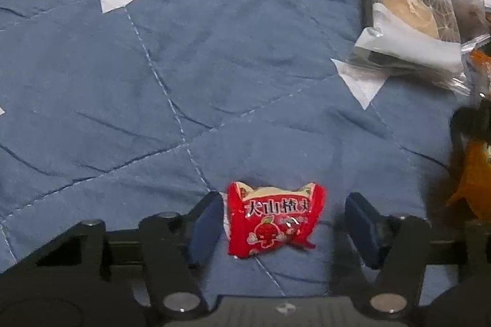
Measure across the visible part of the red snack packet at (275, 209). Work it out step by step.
Actual size: about 2.8 cm
Edge pixels: (275, 249), (276, 187)
Size in the image = sqrt((276 - 275)^2 + (249 - 187)^2) = 62 px
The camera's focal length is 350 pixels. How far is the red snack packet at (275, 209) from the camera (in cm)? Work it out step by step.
Distance from the camera = focal length * actual size / size in the image = 350 * 2.8 / 62 = 15.8 cm
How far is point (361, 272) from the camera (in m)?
0.165
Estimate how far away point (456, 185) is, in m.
0.200
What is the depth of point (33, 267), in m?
0.061
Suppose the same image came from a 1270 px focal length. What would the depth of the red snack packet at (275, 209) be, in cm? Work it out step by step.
Distance from the camera = focal length * actual size / size in the image = 1270 * 2.8 / 62 = 57.4 cm
